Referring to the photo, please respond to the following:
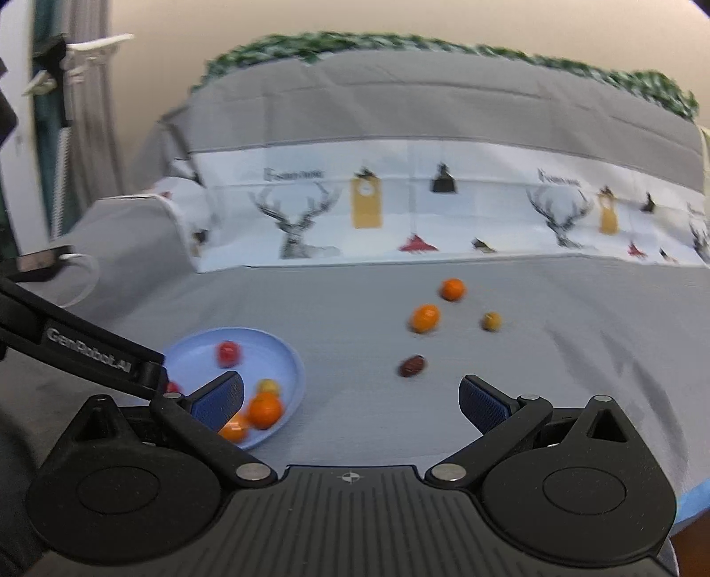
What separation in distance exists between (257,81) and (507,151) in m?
0.59

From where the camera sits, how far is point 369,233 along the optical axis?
688 mm

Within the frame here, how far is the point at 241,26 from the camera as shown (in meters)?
0.66

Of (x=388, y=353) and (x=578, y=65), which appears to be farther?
(x=578, y=65)

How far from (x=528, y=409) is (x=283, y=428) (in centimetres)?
28.2

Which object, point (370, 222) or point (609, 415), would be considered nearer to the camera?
point (609, 415)

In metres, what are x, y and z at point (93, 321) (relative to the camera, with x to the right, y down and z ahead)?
(-0.347, 0.031, 0.346)

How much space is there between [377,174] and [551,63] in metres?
0.61

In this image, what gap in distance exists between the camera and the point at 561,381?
0.34 metres

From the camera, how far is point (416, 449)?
289mm

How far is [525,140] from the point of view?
61.5 centimetres

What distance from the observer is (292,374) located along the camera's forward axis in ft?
1.18

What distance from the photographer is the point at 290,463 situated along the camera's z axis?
27.9 centimetres

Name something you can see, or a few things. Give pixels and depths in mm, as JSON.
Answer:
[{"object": "small dark-red date", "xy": [413, 365], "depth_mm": 372}]

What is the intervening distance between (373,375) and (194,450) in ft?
1.07

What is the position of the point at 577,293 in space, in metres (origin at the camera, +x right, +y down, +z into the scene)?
(0.399, -0.008, 0.490)

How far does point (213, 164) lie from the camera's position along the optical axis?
649mm

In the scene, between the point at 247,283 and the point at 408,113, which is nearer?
the point at 247,283
